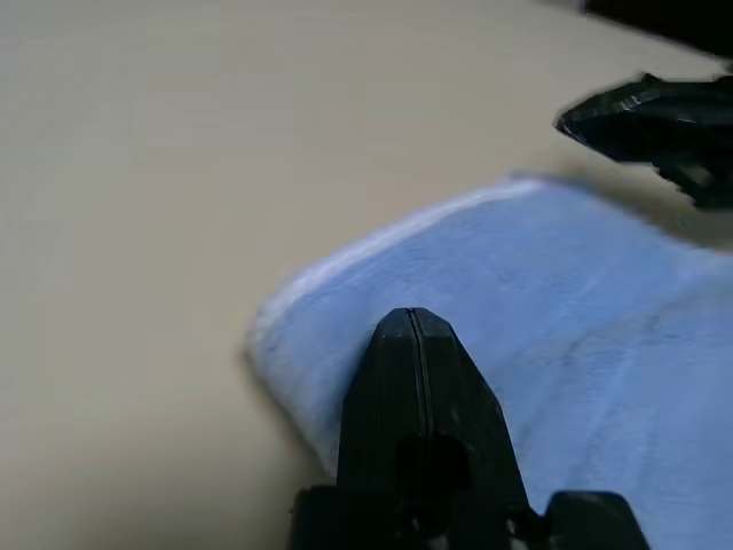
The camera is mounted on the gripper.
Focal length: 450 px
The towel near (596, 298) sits 6.6 inches from the camera.
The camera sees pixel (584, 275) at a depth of 6.8 inches.
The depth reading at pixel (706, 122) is 7.0 inches.
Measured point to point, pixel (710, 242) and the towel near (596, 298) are 4.7 inches apart.
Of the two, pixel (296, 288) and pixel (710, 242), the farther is pixel (710, 242).
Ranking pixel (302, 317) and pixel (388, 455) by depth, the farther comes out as pixel (302, 317).
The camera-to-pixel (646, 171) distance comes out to 10.8 inches.
